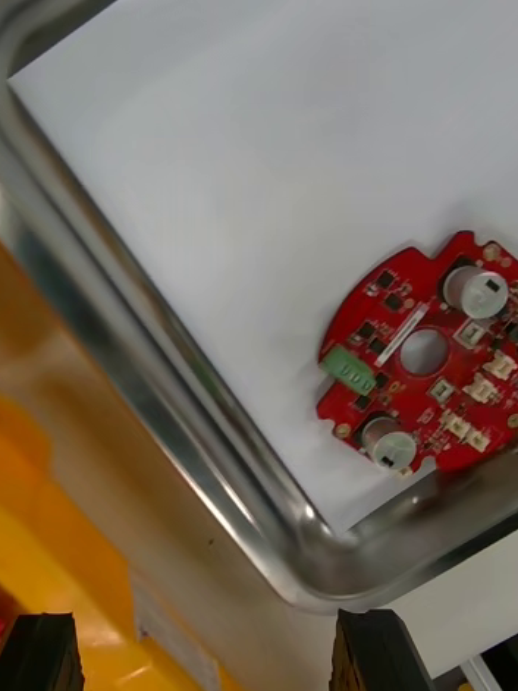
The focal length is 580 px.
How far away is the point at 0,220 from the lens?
0.144 m

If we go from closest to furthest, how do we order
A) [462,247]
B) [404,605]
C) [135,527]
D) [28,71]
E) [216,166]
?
[28,71]
[216,166]
[462,247]
[135,527]
[404,605]

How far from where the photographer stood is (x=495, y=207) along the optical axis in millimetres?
211

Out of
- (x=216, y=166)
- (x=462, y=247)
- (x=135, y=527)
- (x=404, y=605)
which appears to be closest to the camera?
(x=216, y=166)

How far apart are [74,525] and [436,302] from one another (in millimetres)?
151

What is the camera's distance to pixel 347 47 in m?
0.178

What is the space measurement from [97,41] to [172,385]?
0.103 m

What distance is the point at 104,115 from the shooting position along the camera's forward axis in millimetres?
167

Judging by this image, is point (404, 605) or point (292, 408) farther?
point (404, 605)

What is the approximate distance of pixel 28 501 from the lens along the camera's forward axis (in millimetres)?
164

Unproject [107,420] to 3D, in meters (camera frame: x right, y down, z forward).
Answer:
(-0.056, 0.028, 0.210)

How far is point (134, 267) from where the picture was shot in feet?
0.604

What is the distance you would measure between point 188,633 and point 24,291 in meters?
0.171

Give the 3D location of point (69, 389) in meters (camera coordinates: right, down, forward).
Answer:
(-0.068, 0.016, 0.202)

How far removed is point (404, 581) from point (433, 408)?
0.072 meters

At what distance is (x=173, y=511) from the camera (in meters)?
0.235

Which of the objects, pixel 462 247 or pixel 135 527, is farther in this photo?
pixel 135 527

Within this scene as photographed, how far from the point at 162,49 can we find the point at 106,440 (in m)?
0.134

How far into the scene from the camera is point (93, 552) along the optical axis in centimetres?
19.3

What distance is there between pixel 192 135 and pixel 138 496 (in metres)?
0.138

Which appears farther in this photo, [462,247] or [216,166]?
[462,247]

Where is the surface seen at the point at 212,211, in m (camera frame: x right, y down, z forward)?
(-0.015, -0.043, 0.186)

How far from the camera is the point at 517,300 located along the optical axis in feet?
0.714
